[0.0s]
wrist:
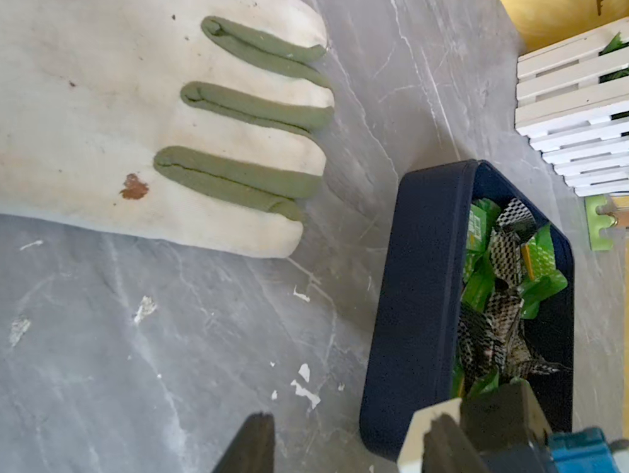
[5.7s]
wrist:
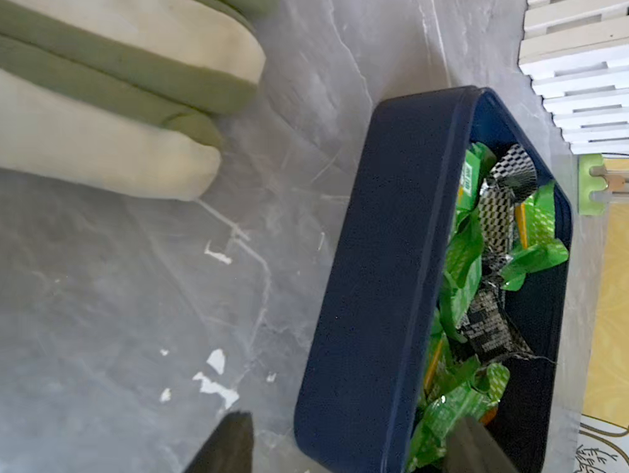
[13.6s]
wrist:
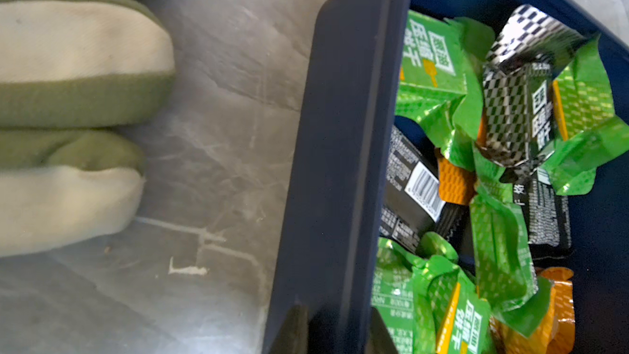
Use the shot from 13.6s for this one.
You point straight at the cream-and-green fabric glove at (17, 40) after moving 9 cm left and 7 cm up.
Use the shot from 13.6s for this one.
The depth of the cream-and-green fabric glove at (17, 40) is 9 cm.
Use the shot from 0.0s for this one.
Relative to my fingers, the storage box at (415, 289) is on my right.
